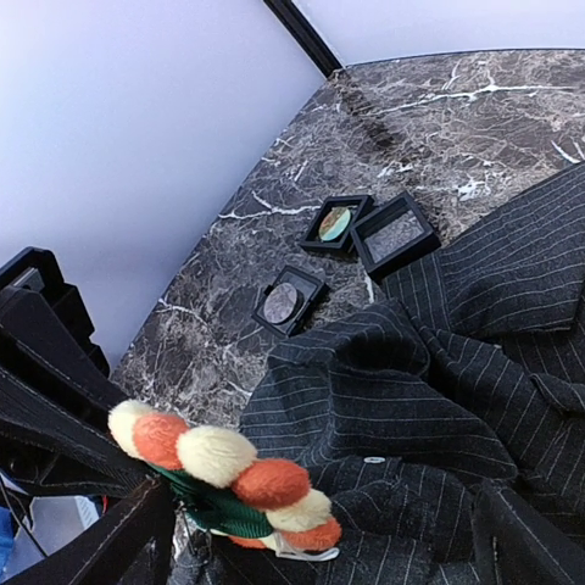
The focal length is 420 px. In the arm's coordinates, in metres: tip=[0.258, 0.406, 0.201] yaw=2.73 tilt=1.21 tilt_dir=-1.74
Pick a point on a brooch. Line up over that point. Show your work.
Brooch: pixel (232, 482)
Spot straight below the gripper: (325, 505)
Offset right in the image ≈ -0.012 m
Offset up in the image ≈ 0.002 m
Image right, in the arm's axes = (cos(yaw), sin(yaw)) = (cos(2.73), sin(2.73)) = (-0.916, 0.400)
Image up, in the arm's axes = (-sin(yaw), cos(yaw)) = (-0.400, -0.916)
Move = offset right × image right + offset up × image up = -0.012 × (-0.916, 0.400) + 0.002 × (-0.400, -0.916) = (0.010, -0.007) m
New position = tip + move = (0.258, 0.406) + (0.010, -0.007) = (0.268, 0.399) m
Distance to move = √(0.010² + (-0.007)²) = 0.012 m
Lined up to begin with (within 0.02 m)? 0.012 < 0.02, so yes
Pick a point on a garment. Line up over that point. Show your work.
Garment: pixel (530, 343)
Spot straight below the gripper: (325, 505)
Offset right in the image ≈ 0.055 m
Offset up in the image ≈ 0.119 m
Image right, in the arm's axes = (cos(yaw), sin(yaw)) = (cos(2.73), sin(2.73)) = (-0.916, 0.400)
Image up, in the arm's axes = (-sin(yaw), cos(yaw)) = (-0.400, -0.916)
Move = offset right × image right + offset up × image up = 0.055 × (-0.916, 0.400) + 0.119 × (-0.400, -0.916) = (-0.098, -0.087) m
New position = tip + move = (0.258, 0.406) + (-0.098, -0.087) = (0.160, 0.319) m
Distance to move = √((-0.098)² + (-0.087)²) = 0.131 m
Lined up to begin with (within 0.02 m)? 0.131 ≥ 0.02, so no
